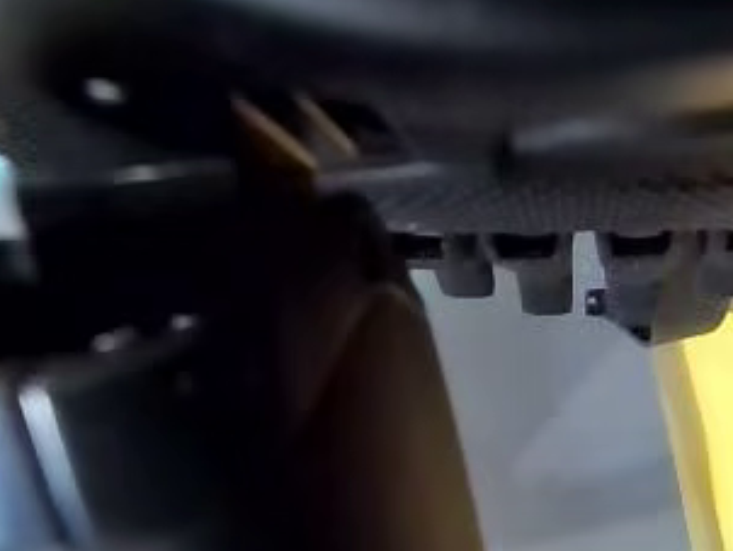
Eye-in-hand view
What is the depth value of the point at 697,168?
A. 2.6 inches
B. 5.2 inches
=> A. 2.6 inches
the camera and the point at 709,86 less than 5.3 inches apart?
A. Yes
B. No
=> A. Yes
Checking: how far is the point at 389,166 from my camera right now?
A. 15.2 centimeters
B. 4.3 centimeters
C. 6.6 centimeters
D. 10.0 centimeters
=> C. 6.6 centimeters
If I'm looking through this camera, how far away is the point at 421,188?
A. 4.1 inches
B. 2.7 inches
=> B. 2.7 inches
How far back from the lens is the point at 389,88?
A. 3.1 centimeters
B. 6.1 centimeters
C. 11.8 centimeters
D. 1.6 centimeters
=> B. 6.1 centimeters
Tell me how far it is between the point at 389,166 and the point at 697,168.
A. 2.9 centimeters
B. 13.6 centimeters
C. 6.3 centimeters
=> A. 2.9 centimeters
